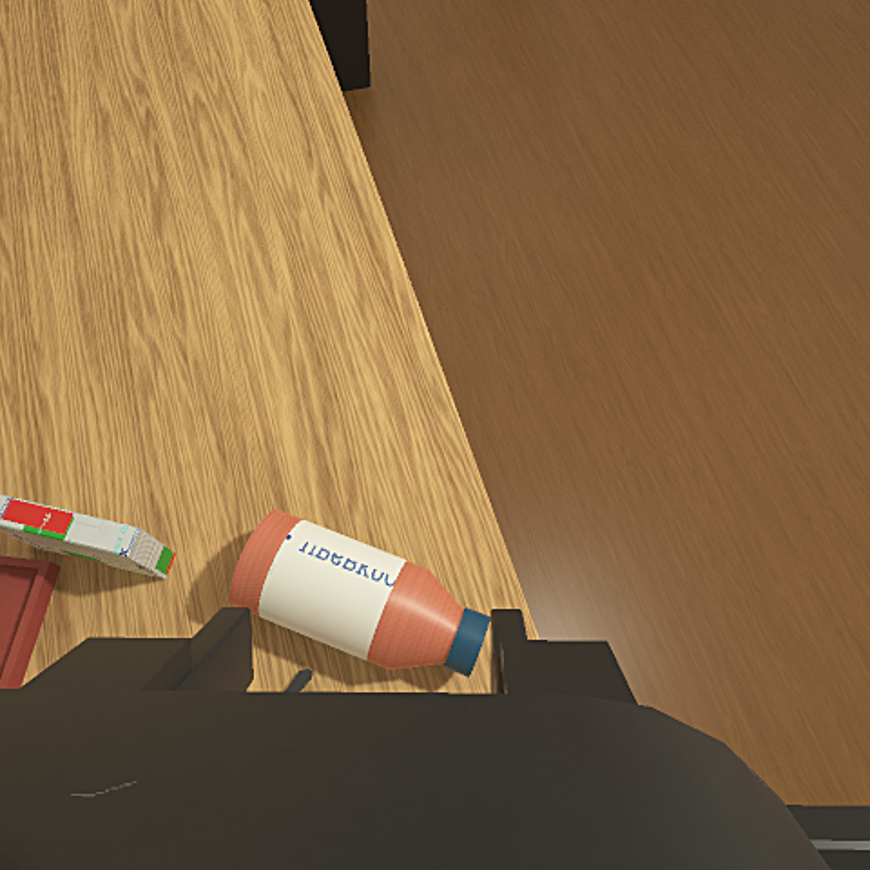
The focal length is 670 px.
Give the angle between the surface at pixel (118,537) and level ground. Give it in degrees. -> 0
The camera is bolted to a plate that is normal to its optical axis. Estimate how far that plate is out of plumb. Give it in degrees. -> 67
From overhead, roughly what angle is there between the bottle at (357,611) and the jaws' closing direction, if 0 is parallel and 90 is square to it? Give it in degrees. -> 20
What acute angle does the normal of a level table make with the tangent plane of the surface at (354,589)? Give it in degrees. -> 89
